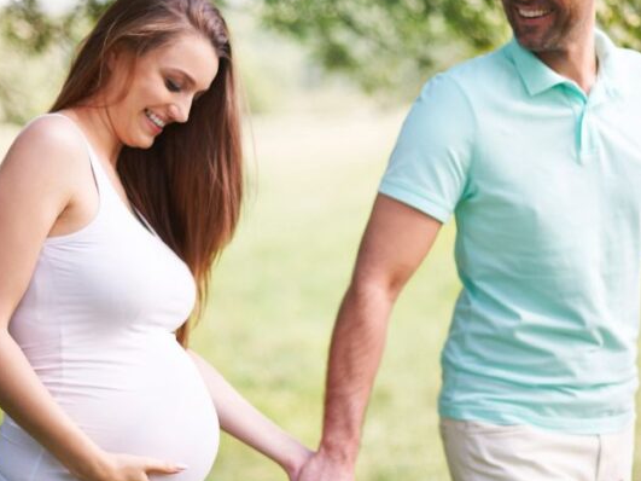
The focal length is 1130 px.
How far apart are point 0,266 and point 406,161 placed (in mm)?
889

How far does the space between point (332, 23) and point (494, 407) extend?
15.4 ft

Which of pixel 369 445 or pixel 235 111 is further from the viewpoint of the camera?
pixel 369 445

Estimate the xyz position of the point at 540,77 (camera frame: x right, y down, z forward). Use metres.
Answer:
(0.49, -0.36, 2.48)

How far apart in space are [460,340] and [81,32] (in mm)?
4000

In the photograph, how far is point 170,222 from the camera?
8.03ft

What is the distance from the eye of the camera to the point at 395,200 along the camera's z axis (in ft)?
7.83

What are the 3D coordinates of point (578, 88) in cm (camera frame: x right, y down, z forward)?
(58, -34, 251)

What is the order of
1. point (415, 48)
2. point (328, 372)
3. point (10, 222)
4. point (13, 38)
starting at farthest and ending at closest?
point (415, 48), point (13, 38), point (328, 372), point (10, 222)

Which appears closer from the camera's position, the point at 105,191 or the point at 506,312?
the point at 105,191

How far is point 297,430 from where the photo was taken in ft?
27.9

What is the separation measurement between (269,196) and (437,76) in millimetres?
19904

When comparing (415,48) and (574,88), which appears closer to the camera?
(574,88)

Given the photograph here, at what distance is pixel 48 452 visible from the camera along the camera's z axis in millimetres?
2040

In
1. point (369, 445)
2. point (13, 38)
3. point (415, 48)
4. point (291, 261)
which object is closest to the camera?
point (13, 38)

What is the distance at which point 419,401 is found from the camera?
9.65m

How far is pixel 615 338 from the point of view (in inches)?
100.0

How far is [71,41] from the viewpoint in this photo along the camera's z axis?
18.2 feet

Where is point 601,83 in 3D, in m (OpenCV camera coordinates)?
(0.65, -0.36, 2.58)

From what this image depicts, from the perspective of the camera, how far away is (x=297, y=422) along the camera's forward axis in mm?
8788

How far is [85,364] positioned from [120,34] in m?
0.62

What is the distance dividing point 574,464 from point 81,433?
110cm

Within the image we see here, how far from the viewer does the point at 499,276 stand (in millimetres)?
2463
